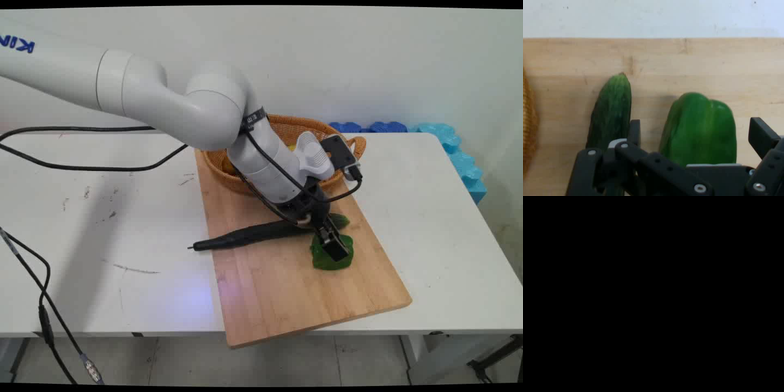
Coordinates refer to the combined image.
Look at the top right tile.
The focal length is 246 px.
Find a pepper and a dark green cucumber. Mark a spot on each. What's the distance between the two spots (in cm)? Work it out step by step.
Pepper: pixel (700, 130), depth ≈ 20.7 cm
Dark green cucumber: pixel (610, 112), depth ≈ 22.9 cm
Difference across the image ≈ 8.0 cm
Depth difference = 22.9 - 20.7 = 2.2 cm
Straight-line distance = √(difference across the image² + depth difference²) = √(8.0² + 2.2²) = 8.3 cm
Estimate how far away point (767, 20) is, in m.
0.299
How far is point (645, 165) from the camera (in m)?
0.113
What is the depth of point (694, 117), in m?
0.211
